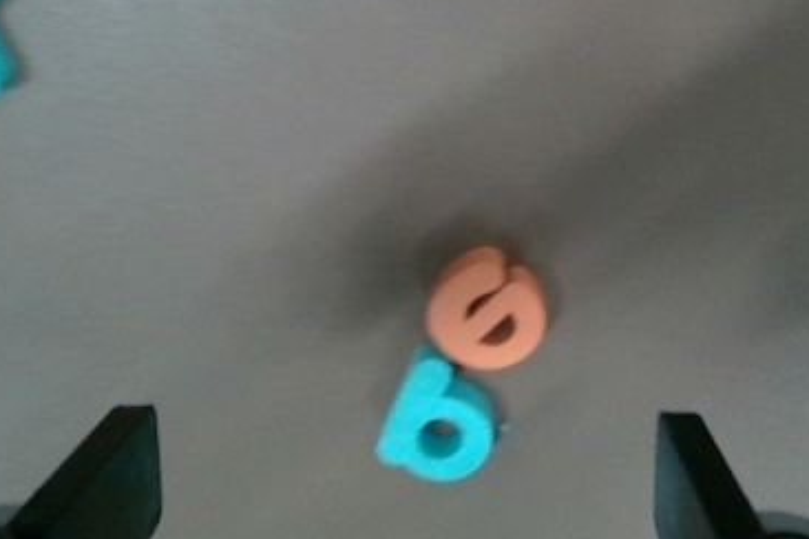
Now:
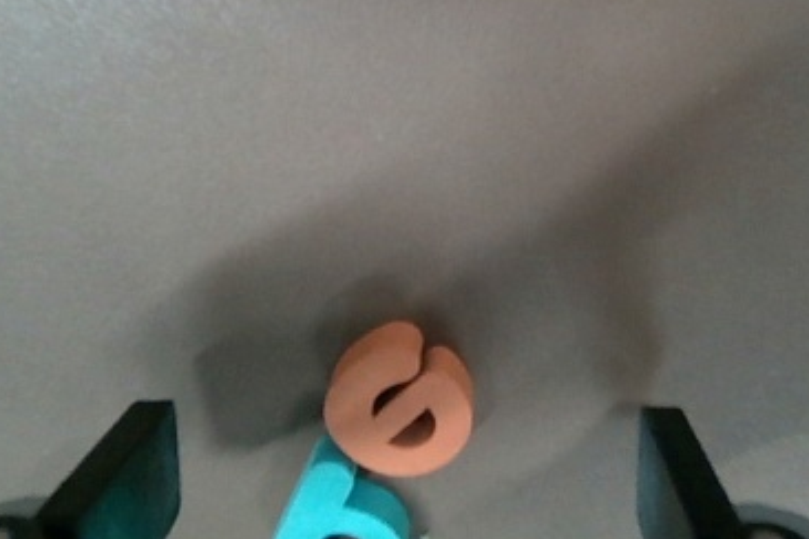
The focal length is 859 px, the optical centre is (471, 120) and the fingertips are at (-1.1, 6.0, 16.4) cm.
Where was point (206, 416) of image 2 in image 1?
[329, 322]
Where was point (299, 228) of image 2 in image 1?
[404, 169]
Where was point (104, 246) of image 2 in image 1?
[250, 190]
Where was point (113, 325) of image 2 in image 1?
[255, 252]
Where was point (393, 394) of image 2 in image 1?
[481, 302]
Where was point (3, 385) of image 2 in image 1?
[167, 305]
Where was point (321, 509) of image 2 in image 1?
[423, 398]
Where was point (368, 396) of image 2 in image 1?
[461, 305]
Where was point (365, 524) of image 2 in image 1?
[459, 411]
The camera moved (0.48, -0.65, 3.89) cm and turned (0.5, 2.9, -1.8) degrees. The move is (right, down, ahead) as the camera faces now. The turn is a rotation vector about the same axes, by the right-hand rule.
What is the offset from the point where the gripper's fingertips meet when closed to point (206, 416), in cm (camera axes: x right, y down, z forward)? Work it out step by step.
In image 1: (329, 322)
Lens distortion: small
Without the rotation = (329, 322) rotated by (-0.5, -2.9, 1.8) degrees = (277, 327)
Parallax in y = 327 - 416 = -89 px
Pixels from centre = 327 - 120 = 207 px
Depth = (focal length * move down - pixels from centre * move ahead) / parallax = (859 * (-0.65) - 207 * 3.89) / (-89) = (-558.35 - 805.23) / (-89) = -1363.58 / (-89) = 15.3 cm
Right of the camera = (x - centre x) * depth / focal length = (206 - 471) * 15.3 / 859 = -4.7 cm
Down from the camera = (y - centre y) * depth / focal length = (416 - 120) * 15.3 / 859 = 5.3 cm
Offset = (right, down, depth) - fingertips = (-4.7, 5.3, 15.3) - (-1.1, 6.0, 16.4) = (-3.6, -0.7, -1.1) cm
Between the fingers? maybe
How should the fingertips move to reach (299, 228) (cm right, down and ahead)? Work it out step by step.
In image 1: (404, 169)
Lens distortion: small
Without the rotation = (404, 169) rotated by (-0.5, -2.9, 1.8) degrees = (358, 174)
Parallax in x = 358 - 299 = 59 px
Pixels from centre = 358 - 471 = -113 px
Depth = (focal length * move right - pixels from centre * move ahead) / parallax = (859 * 0.48 - (-113) * 3.89) / 59 = (412.32 - (-439.57)) / 59 = 851.89 / 59 = 14.4 cm
Right of the camera = (x - centre x) * depth / focal length = (299 - 471) * 14.4 / 859 = -2.9 cm
Down from the camera = (y - centre y) * depth / focal length = (228 - 120) * 14.4 / 859 = 1.8 cm
Offset = (right, down, depth) - fingertips = (-2.9, 1.8, 14.4) - (-1.1, 6.0, 16.4) = (-1.8, -4.2, -2.0) cm
Between the fingers? no
